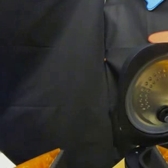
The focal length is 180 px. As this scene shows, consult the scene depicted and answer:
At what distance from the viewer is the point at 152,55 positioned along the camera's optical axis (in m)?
0.280

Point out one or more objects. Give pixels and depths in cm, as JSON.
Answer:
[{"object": "rice cooker", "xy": [162, 98], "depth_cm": 32.7}]

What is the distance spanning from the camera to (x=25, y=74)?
0.825 m

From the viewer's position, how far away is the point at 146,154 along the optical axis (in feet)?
0.921

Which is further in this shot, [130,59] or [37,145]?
[37,145]

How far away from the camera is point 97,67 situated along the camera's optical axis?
3.161ft

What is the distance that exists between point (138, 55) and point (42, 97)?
658 mm

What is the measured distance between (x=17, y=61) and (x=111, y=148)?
724mm

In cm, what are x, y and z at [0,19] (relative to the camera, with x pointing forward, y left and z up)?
(70.8, 41.4, 34.0)

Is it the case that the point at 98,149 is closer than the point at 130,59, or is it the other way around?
the point at 130,59

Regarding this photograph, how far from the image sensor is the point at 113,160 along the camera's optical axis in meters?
0.900

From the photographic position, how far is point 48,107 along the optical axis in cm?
85.0

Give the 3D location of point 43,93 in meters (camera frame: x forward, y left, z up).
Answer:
(0.850, 0.206, -0.056)

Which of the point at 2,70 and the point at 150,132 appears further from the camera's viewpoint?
the point at 2,70

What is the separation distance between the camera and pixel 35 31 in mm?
823

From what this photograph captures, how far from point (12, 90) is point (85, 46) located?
0.480 metres

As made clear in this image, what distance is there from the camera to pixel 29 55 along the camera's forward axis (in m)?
0.827

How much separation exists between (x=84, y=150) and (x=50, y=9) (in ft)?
2.881
